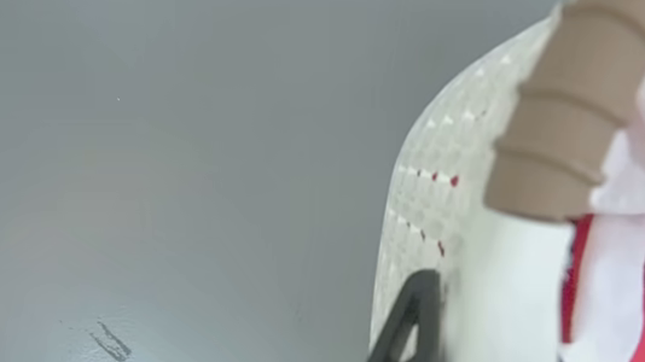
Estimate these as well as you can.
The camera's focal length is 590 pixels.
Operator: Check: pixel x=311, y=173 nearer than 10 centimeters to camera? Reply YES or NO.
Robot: NO
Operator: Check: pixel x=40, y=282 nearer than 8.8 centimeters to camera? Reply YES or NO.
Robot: NO
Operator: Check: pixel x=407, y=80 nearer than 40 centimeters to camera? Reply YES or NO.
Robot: YES
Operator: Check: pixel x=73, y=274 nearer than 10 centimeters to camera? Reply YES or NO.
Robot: NO
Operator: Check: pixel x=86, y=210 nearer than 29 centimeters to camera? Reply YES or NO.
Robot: YES
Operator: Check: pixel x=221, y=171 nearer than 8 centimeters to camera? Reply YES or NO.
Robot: NO
